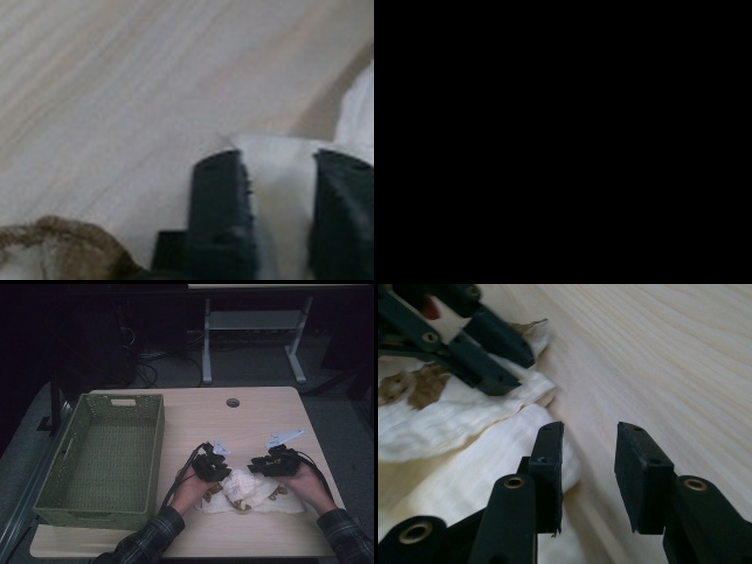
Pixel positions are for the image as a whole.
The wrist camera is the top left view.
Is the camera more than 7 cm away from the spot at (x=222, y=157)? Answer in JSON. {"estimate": true}
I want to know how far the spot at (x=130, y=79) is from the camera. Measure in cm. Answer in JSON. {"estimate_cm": 14.6}
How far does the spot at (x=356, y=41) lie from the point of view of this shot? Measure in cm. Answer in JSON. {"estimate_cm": 15.1}
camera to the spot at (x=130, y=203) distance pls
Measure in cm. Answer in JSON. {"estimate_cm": 13.1}
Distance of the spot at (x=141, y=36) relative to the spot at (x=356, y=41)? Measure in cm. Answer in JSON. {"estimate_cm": 5.6}
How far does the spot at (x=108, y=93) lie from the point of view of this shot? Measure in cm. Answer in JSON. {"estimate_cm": 14.4}
